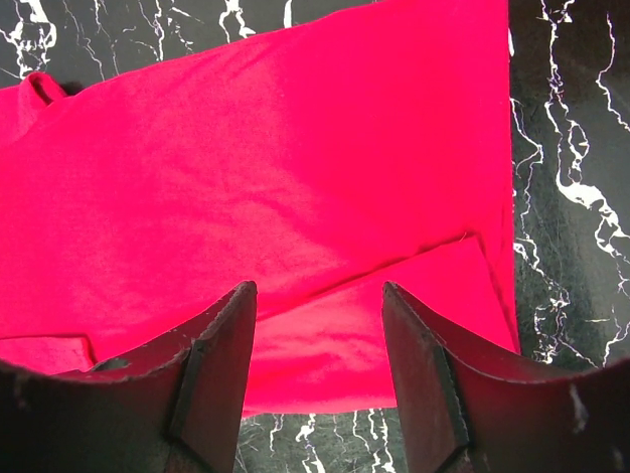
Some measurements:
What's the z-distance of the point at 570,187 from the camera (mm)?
About 276 millimetres from the camera.

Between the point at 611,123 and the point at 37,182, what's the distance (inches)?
19.5 inches

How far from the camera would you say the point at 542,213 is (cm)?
Roughly 28.3 centimetres from the viewpoint.

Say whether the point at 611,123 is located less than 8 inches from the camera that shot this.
No.

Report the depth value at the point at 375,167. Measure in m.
Depth: 0.299 metres.

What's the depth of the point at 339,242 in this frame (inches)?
12.5 inches from the camera.

